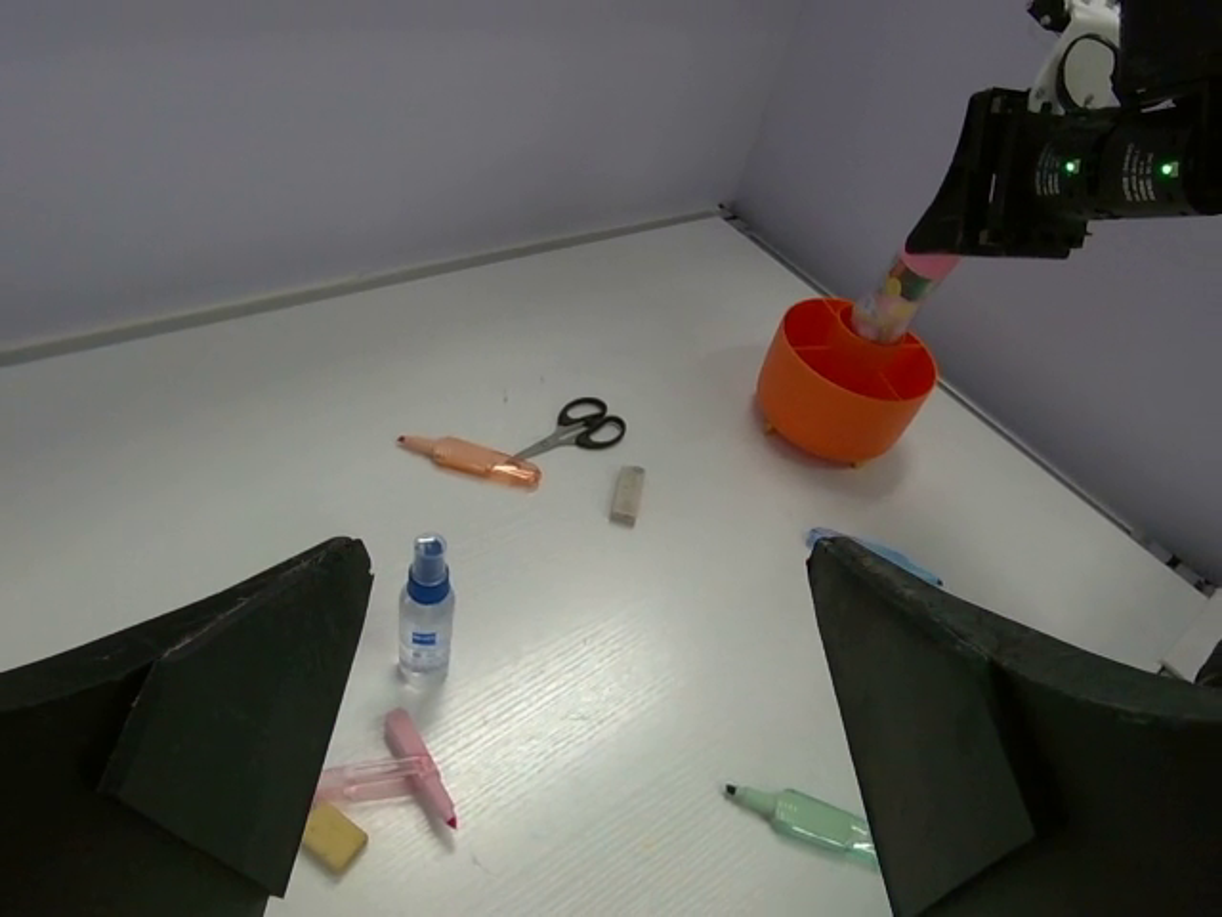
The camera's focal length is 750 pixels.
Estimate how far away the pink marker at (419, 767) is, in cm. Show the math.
Physical size ≈ 7.8 cm
Opposite edges: (388, 712), (454, 829)
Size in the image = √((454 - 388)² + (829 - 712)²) = 134 px
Distance from the camera = focal length × physical size / size in the image = 750 × 7.8 / 134 = 43.7 cm
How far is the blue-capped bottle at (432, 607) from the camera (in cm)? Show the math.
Physical size ≈ 2.9 cm
Opposite edges: (400, 607), (453, 607)
Size in the image = 453 - 400 = 53 px
Distance from the camera = focal length × physical size / size in the image = 750 × 2.9 / 53 = 41.0 cm
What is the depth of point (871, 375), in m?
0.65
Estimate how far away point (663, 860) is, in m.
0.42
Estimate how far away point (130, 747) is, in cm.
7.8
